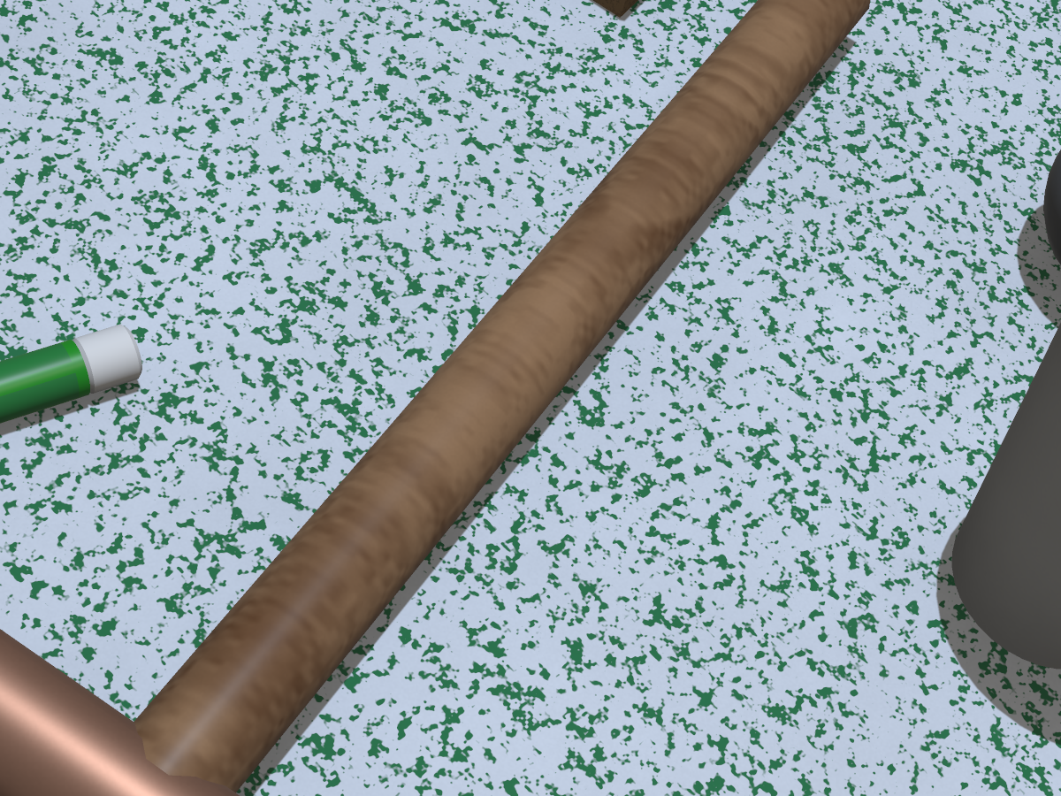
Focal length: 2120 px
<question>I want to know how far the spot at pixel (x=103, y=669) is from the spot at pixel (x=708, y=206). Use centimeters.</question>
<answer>18.9 cm</answer>
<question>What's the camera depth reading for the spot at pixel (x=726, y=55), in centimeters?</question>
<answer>54.2 cm</answer>
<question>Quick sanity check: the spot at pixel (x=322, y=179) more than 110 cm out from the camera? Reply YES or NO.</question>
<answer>NO</answer>
